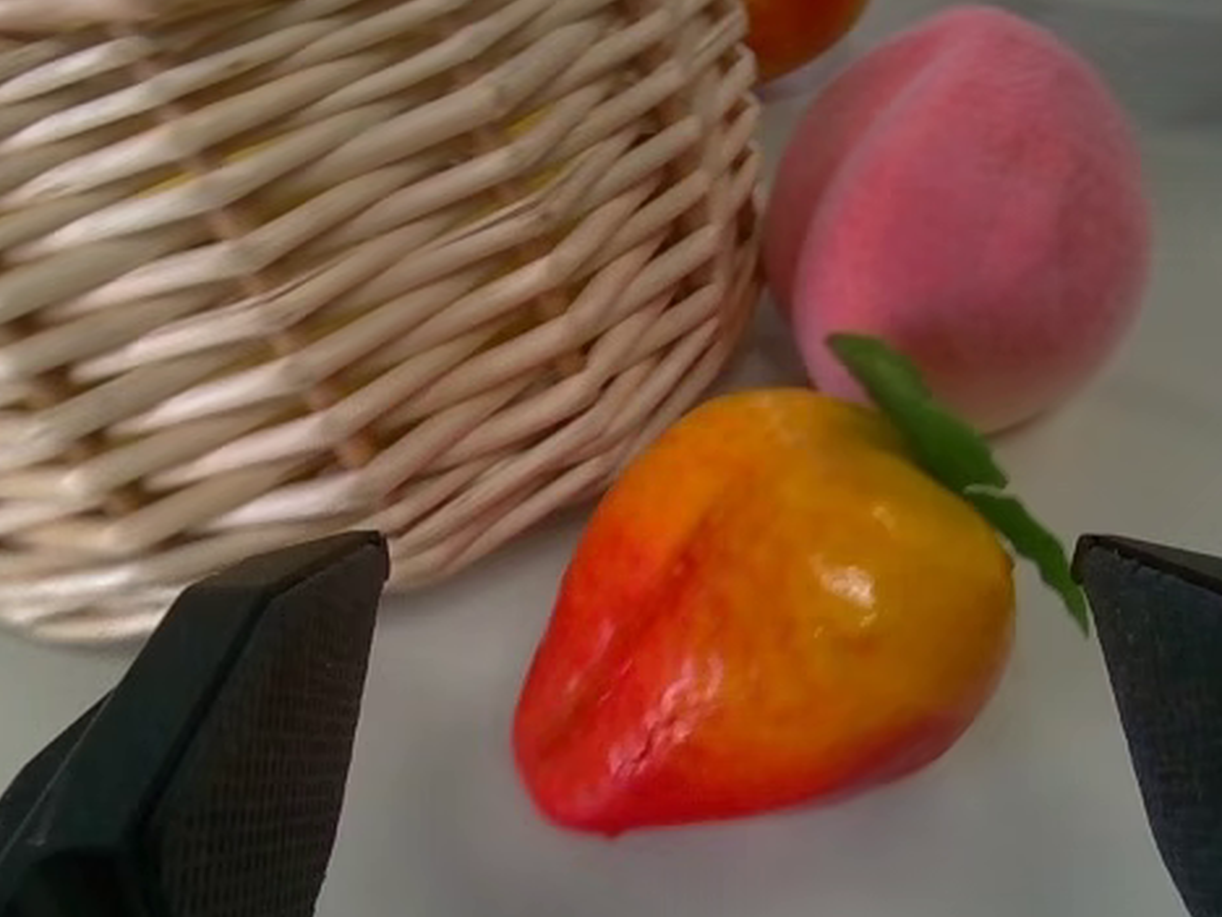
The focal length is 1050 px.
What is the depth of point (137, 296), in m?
0.134
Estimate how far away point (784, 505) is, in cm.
13.0
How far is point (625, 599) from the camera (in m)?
0.140
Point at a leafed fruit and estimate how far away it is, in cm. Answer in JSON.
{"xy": [784, 596], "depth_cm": 12.6}
